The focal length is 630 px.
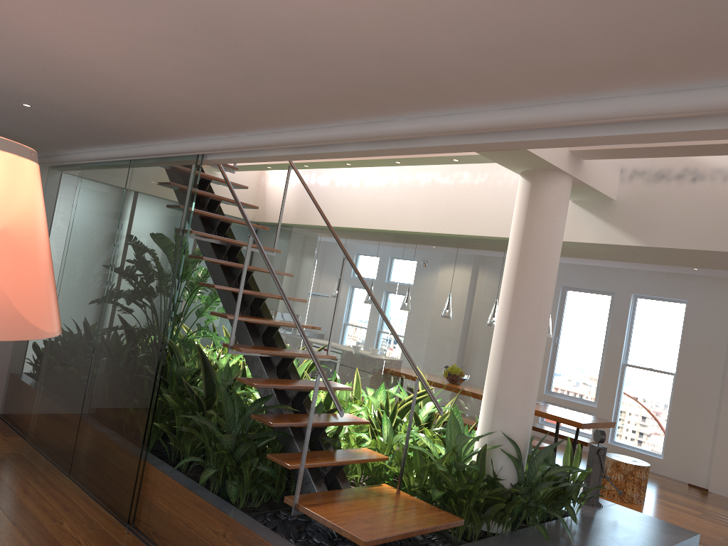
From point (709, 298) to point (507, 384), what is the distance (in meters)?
5.70

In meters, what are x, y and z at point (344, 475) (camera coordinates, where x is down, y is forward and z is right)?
(1.17, 3.63, -0.11)

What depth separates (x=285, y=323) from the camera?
4.13 metres

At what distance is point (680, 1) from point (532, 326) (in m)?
2.67

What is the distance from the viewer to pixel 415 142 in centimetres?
270

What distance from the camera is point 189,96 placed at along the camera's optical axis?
111 inches

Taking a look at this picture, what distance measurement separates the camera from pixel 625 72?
177 cm

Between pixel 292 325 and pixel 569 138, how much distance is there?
2.44 m

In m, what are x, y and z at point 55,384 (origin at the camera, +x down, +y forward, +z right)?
(0.85, 4.82, -2.36)

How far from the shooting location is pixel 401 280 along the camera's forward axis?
5.85m

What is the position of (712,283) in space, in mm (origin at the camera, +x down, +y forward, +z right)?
(135, 8241, 4549)

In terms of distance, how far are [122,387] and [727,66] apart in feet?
12.2

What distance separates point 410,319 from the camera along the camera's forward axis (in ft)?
18.7

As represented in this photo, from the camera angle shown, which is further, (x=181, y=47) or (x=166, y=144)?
(x=166, y=144)

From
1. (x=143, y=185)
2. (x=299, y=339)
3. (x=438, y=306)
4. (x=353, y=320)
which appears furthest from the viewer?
(x=299, y=339)

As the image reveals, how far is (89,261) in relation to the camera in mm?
4728

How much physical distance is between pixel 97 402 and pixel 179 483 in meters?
1.09

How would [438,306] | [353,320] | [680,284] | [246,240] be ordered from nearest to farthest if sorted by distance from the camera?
[438,306] < [353,320] < [246,240] < [680,284]

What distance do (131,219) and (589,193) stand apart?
3162 mm

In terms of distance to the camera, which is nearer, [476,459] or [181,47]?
[181,47]

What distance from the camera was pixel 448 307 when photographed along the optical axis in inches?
214

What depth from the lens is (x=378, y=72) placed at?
2116 mm
